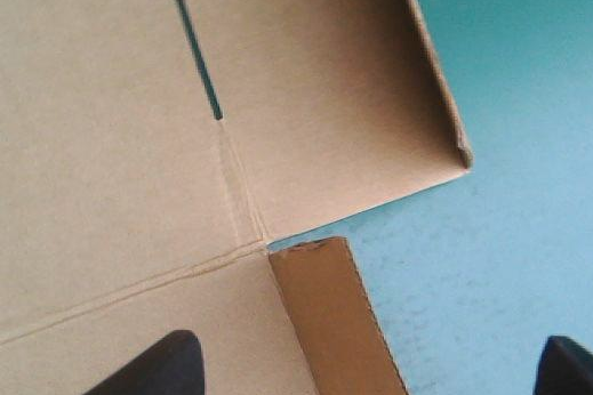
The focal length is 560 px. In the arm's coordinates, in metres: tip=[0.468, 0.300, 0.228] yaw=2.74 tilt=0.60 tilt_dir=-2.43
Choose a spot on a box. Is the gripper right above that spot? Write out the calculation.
Box: at (191, 122)
Spot straight below the gripper: (273, 342)
Offset right in the picture ~ -0.043 m
Offset up in the picture ~ 0.100 m
Picture right, in the arm's axes = (cos(yaw), sin(yaw)) = (cos(2.74), sin(2.74)) = (-0.920, 0.391)
Picture up, in the arm's axes = (-sin(yaw), cos(yaw)) = (-0.391, -0.920)
Move = offset right * picture right + offset up * picture up = -0.043 * (-0.920, 0.391) + 0.100 * (-0.391, -0.920) = (0.000, -0.109) m
Target = tip + move = (0.468, 0.300) + (0.000, -0.109) = (0.468, 0.191) m
Distance to move = sqrt(0.000**2 + (-0.109)**2) = 0.109 m
Lined up (within 0.02 m)? 0.109 >= 0.02, so no
